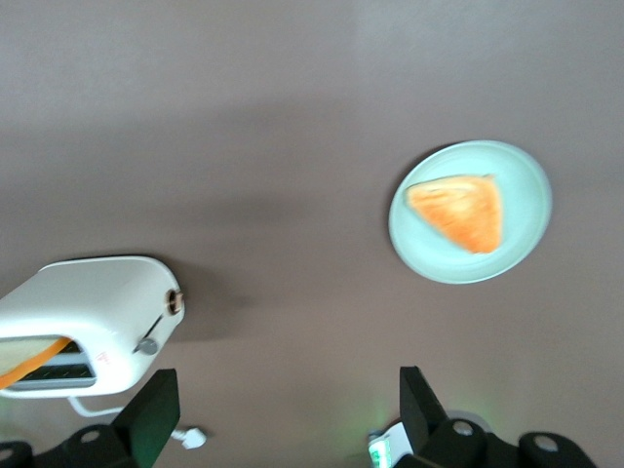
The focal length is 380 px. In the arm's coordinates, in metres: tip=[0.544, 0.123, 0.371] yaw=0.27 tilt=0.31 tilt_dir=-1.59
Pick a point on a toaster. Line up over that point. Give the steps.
Toaster: at (89, 303)
Going straight down, the gripper lands at: (334, 158)
Gap right in the picture: about -0.287 m
Gap up in the picture: about -0.141 m
Picture right, in the arm's axes = (cos(yaw), sin(yaw)) = (cos(0.27), sin(0.27)) = (0.964, 0.267)
Picture up, in the arm's axes = (-sin(yaw), cos(yaw)) = (-0.267, 0.964)
Move = gap right * picture right + gap up * picture up = -0.287 * (0.964, 0.267) + (-0.141) * (-0.267, 0.964) = (-0.239, -0.213) m
Goal = tip + move = (0.544, 0.123) + (-0.239, -0.213) = (0.305, -0.090) m
Length of the move = sqrt((-0.239)^2 + (-0.213)^2) = 0.320 m
Already lined up (within 0.02 m)? 0.320 >= 0.02, so no
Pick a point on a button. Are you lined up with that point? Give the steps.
Button: at (147, 345)
Going straight down, the gripper lands at: (334, 158)
Gap right in the picture: about -0.224 m
Gap up in the picture: about -0.197 m
Picture right, in the arm's axes = (cos(yaw), sin(yaw)) = (cos(0.27), sin(0.27)) = (0.964, 0.267)
Picture up, in the arm's axes = (-sin(yaw), cos(yaw)) = (-0.267, 0.964)
Move = gap right * picture right + gap up * picture up = -0.224 * (0.964, 0.267) + (-0.197) * (-0.267, 0.964) = (-0.163, -0.250) m
Goal = tip + move = (0.544, 0.123) + (-0.163, -0.250) = (0.381, -0.127) m
Length of the move = sqrt((-0.163)^2 + (-0.250)^2) = 0.298 m
Lined up (within 0.02 m)? 0.298 >= 0.02, so no
